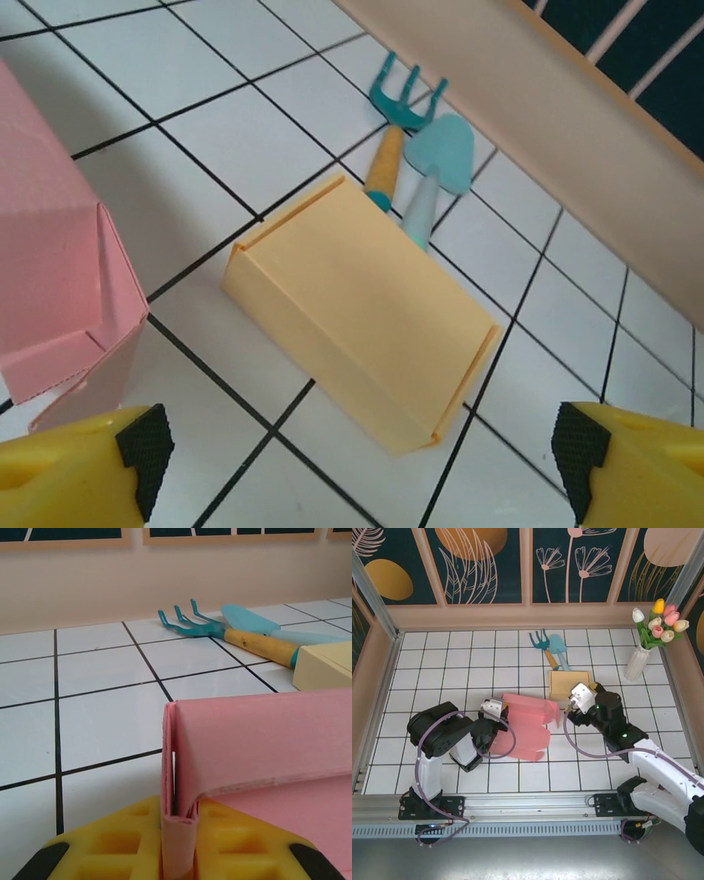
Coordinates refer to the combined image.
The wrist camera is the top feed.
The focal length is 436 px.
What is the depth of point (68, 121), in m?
0.274
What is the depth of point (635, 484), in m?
0.067
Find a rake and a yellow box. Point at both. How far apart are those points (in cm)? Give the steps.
Rake: at (396, 105), depth: about 43.4 cm
Yellow box: at (357, 308), depth: about 24.7 cm
Offset across the image: about 19.1 cm
Depth offset = 43.4 - 24.7 = 18.7 cm
Total distance = sqrt(offset across the image^2 + depth offset^2) = sqrt(19.1^2 + 18.7^2) = 26.7 cm
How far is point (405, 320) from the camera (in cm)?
25.8
